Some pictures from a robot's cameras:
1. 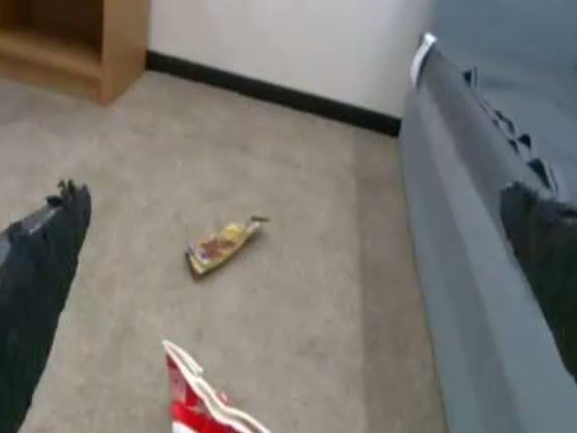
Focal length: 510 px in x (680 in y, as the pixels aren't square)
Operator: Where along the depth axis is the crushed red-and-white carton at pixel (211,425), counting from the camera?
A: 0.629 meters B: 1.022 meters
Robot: A
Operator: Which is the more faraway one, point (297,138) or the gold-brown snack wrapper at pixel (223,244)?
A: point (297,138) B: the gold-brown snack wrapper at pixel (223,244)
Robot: A
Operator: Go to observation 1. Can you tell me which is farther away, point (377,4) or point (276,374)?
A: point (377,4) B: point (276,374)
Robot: A
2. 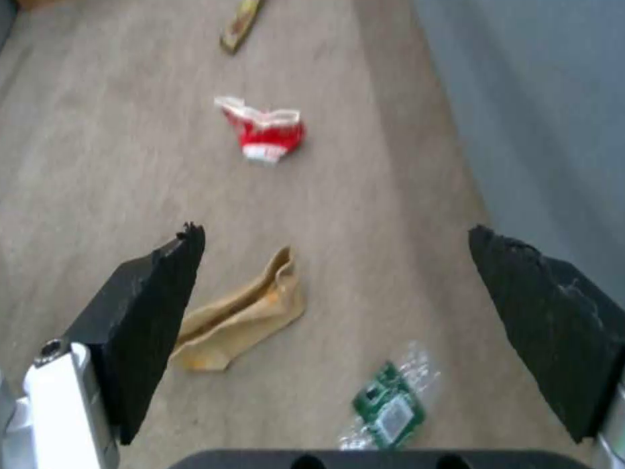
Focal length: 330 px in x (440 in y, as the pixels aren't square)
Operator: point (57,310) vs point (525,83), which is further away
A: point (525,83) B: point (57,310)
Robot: B
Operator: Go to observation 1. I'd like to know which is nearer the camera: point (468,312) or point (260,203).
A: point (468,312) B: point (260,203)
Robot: A
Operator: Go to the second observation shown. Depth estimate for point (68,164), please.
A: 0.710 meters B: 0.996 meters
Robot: A
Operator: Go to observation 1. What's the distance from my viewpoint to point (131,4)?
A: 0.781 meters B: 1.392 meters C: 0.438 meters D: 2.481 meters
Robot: B
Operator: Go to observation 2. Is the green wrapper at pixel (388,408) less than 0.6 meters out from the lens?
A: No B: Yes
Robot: B
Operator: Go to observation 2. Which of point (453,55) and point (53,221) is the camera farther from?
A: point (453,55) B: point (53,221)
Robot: B
